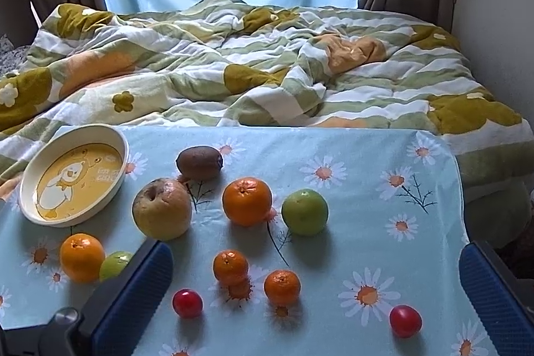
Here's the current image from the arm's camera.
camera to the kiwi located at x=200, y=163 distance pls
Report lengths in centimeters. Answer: 42.6
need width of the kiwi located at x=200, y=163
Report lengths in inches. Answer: 1.8
